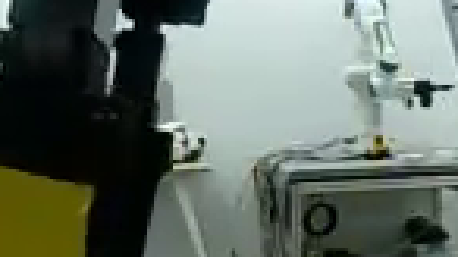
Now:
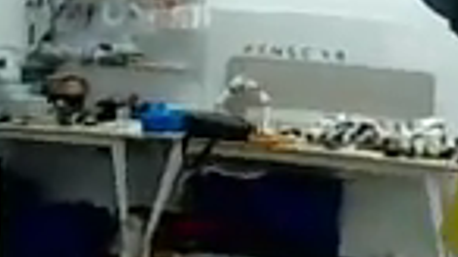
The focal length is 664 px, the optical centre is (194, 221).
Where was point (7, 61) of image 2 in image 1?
out of view
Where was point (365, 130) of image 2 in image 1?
hidden
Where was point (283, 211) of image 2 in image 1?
hidden
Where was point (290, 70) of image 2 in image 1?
hidden
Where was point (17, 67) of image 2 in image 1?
out of view
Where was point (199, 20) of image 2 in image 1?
out of view
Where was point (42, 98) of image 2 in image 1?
out of view
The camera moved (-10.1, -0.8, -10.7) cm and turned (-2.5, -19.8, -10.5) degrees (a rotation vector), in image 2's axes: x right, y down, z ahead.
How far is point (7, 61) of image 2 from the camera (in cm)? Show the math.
Same point in image 1: out of view, so can't triangulate
Depth by eye ~ 368.3 cm
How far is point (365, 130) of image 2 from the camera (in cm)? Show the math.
Same point in image 1: hidden, so can't triangulate
Depth by eye ~ 294.8 cm
